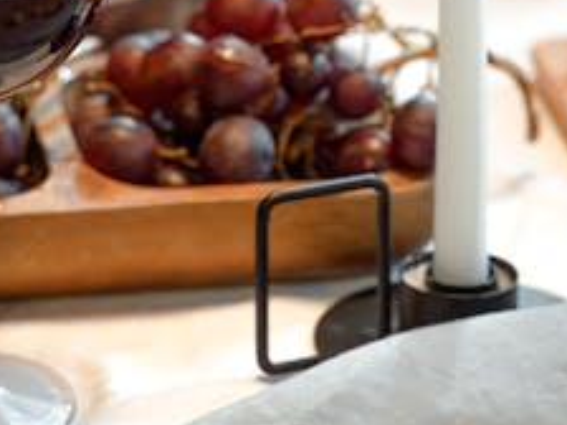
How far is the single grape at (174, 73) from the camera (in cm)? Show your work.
Edge pixels: (170, 35), (170, 106)
Real size ≈ 3.1 cm
Size in pixels = 106 − 35 = 71 px
Focal length ≈ 2390 px
Distance = focal length × real size / size in pixels = 2390 × 3.1 / 71 = 104.4 cm
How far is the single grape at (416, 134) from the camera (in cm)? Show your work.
Edge pixels: (417, 93), (416, 178)
Real size ≈ 3.6 cm
Size in pixels = √((417 − 416)² + (178 − 93)²) = 85 px
Distance = focal length × real size / size in pixels = 2390 × 3.6 / 85 = 101.2 cm
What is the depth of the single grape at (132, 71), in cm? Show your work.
Edge pixels: (153, 33), (130, 101)
Real size ≈ 3.2 cm
Size in pixels = √((153 − 130)² + (101 − 33)²) = 72 px
Distance = focal length × real size / size in pixels = 2390 × 3.2 / 72 = 106.2 cm
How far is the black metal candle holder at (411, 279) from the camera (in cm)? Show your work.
Edge pixels: (262, 376), (555, 296)
Real size ≈ 11.9 cm
Size in pixels = √((555 − 262)² + (376 − 296)²) = 304 px
Distance = focal length × real size / size in pixels = 2390 × 11.9 / 304 = 93.6 cm
